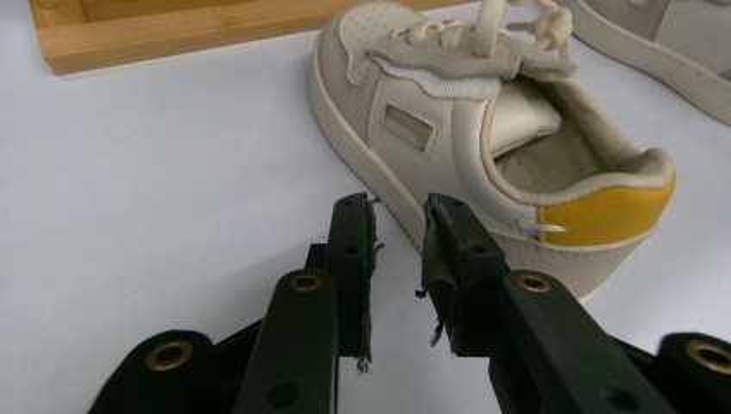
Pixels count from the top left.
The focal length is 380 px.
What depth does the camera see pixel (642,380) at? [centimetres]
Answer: 4.9
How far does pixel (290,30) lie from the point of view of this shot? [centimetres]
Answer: 21.0
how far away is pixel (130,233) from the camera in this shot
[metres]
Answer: 0.136
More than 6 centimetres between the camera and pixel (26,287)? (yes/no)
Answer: Yes.
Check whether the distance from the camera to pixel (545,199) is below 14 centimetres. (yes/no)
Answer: Yes.
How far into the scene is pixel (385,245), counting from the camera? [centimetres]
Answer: 15.2
